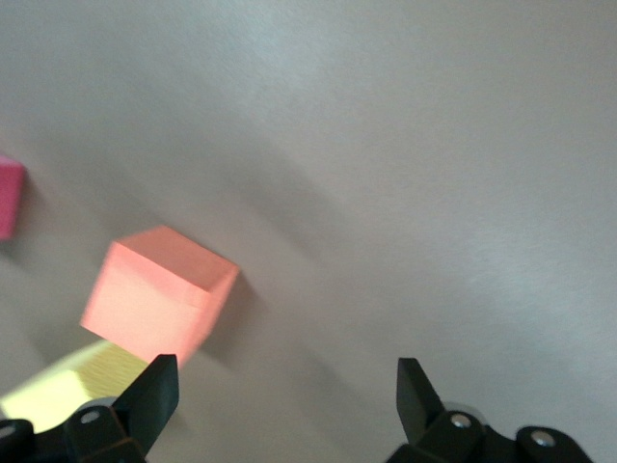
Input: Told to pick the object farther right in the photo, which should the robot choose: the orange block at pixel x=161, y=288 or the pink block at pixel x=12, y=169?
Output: the orange block
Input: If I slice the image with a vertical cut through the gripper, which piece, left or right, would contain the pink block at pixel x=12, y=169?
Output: left
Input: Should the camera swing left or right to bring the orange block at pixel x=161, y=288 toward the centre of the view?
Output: left
